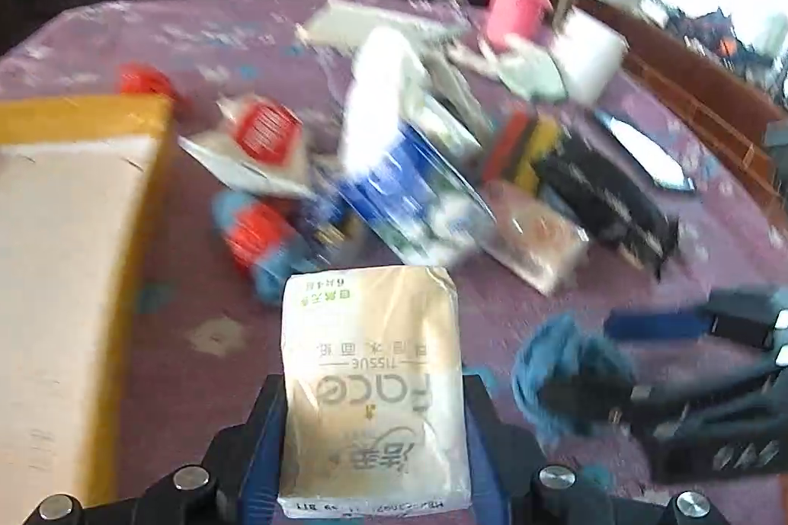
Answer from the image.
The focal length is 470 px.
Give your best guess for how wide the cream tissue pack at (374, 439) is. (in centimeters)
4.2 centimeters
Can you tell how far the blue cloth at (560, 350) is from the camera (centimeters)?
18.4 centimeters
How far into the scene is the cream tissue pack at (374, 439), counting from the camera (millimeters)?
102 millimeters
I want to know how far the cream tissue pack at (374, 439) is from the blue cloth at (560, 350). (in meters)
0.113 meters
